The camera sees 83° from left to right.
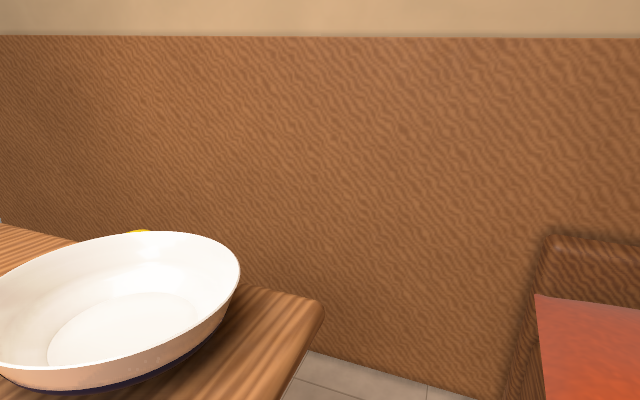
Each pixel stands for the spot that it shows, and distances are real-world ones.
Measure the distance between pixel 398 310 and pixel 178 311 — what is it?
37.80 inches

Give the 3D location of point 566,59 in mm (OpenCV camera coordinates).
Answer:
(656, -374, 968)

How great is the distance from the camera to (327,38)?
1.162 meters

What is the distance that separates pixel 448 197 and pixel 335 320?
0.683 m

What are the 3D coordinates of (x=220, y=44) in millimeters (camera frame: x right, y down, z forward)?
(-354, -553, 1294)

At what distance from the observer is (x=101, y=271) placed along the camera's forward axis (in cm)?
64.5

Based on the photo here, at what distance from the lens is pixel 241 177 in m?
1.432

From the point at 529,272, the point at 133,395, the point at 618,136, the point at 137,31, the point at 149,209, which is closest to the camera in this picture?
the point at 133,395

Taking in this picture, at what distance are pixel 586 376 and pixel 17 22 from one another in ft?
7.734

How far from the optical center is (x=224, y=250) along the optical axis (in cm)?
63.2

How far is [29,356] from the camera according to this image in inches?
19.04

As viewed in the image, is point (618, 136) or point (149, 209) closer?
point (618, 136)

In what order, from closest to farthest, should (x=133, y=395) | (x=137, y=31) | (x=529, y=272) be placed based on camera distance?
1. (x=133, y=395)
2. (x=529, y=272)
3. (x=137, y=31)

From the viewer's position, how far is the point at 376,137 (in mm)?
1203

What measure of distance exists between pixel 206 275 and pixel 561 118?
1013 mm

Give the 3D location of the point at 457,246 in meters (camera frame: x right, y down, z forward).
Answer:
(0.461, 0.156, 1.220)

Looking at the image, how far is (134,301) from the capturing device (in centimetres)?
62.5

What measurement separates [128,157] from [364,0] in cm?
117.5

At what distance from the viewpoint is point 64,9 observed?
150.6cm

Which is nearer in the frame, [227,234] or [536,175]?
[536,175]

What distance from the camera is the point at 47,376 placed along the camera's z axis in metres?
0.378

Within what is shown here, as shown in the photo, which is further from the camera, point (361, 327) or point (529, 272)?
point (361, 327)

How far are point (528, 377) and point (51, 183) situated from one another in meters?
2.204
